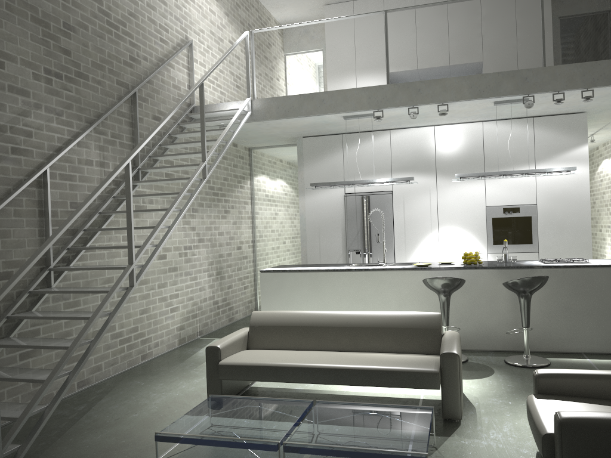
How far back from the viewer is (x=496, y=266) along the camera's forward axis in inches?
238

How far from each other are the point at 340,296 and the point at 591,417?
4.13 m

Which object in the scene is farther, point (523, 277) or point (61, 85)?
point (523, 277)

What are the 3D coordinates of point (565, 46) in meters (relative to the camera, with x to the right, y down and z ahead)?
(5.04, -3.54, 10.27)

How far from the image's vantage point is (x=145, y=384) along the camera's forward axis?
5.30m

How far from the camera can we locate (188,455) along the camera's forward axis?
356 cm

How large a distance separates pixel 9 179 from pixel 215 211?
389 centimetres

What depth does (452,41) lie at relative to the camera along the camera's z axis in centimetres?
1001

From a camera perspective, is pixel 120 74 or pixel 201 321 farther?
pixel 201 321

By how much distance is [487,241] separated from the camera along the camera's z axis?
7934 mm

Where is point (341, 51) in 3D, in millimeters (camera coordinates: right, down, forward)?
(712, -3561, 10615)

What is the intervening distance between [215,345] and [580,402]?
2758 millimetres

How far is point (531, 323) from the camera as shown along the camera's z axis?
235 inches

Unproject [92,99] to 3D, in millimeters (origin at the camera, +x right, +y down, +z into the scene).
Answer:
(-2208, -1347, 5492)

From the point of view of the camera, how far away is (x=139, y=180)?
5841 mm

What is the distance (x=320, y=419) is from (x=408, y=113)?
14.6 ft

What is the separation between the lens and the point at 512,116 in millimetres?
7657

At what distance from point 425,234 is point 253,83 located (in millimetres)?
3398

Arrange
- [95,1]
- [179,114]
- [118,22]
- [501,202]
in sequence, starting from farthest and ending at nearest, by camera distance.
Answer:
1. [501,202]
2. [179,114]
3. [118,22]
4. [95,1]

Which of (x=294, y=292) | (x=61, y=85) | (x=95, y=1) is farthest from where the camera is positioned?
(x=294, y=292)

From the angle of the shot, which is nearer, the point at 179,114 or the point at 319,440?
the point at 319,440

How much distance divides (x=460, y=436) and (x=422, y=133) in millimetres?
5335

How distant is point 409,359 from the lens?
424 cm
